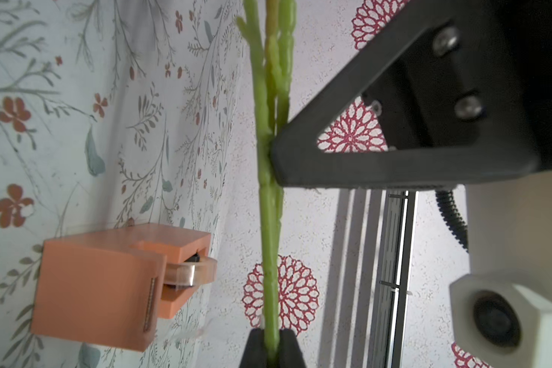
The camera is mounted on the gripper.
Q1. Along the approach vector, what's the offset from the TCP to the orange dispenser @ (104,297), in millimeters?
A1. 27 millimeters.

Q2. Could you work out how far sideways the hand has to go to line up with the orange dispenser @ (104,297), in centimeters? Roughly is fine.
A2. Left by 8 centimeters.

